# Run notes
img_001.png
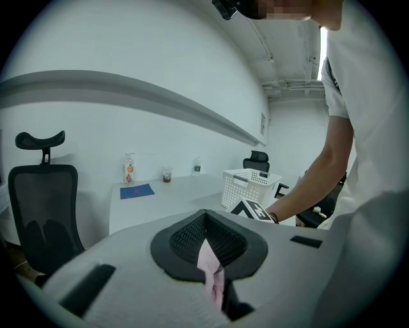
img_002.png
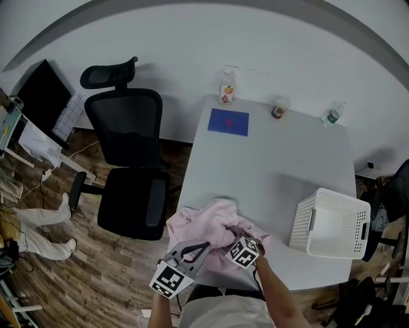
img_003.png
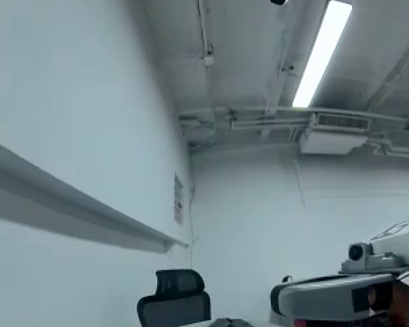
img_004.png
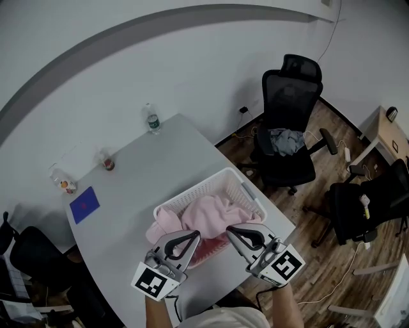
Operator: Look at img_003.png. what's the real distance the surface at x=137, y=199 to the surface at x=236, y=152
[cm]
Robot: 224.7 centimetres
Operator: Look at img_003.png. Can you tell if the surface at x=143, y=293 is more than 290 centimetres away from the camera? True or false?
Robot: false
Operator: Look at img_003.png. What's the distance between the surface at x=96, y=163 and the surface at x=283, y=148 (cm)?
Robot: 294.2 centimetres
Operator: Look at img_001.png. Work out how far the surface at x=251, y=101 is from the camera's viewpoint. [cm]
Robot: 154.3 centimetres
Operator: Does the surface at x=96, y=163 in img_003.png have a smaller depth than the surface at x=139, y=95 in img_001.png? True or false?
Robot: false
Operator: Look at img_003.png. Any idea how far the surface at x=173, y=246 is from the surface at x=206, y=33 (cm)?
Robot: 210.4 centimetres
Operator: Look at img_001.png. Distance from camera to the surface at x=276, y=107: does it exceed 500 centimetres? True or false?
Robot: false
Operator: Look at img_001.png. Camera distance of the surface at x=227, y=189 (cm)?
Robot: 52.2 centimetres
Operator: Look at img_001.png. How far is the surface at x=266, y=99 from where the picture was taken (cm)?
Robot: 222.6 centimetres
